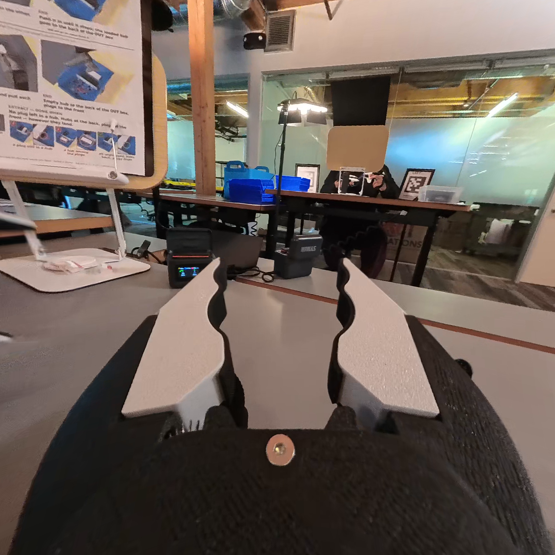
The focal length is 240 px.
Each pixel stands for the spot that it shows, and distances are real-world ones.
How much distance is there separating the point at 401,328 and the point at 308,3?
4.560 meters

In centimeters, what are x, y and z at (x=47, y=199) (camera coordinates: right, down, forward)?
(-258.0, -87.2, 282.0)

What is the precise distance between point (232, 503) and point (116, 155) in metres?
0.510

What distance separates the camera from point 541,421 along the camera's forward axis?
0.658ft

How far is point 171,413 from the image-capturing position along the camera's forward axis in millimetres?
61

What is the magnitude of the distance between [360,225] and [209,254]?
1.471 m

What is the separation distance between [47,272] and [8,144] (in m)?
0.198

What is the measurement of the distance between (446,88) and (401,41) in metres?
0.766

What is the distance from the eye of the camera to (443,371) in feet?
0.226

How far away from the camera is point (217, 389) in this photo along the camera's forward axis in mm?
70

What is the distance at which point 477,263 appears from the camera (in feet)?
10.677

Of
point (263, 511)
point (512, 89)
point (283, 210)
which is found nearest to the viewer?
point (263, 511)

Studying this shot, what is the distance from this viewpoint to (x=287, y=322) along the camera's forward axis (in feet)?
1.074

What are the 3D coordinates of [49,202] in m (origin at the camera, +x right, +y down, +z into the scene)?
(-2.580, -0.846, 2.835)

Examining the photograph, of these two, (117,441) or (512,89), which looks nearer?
(117,441)

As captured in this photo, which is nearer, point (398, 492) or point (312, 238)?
point (398, 492)

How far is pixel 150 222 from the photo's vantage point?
16.549ft

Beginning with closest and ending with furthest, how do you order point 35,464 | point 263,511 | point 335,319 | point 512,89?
1. point 263,511
2. point 35,464
3. point 335,319
4. point 512,89

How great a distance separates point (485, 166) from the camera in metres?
2.959

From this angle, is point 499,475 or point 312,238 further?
point 312,238

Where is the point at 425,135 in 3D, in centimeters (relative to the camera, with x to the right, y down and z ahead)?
(187.5, -178.9, 308.2)

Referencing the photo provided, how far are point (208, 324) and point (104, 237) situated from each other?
2.554ft

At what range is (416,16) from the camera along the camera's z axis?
274.3 cm
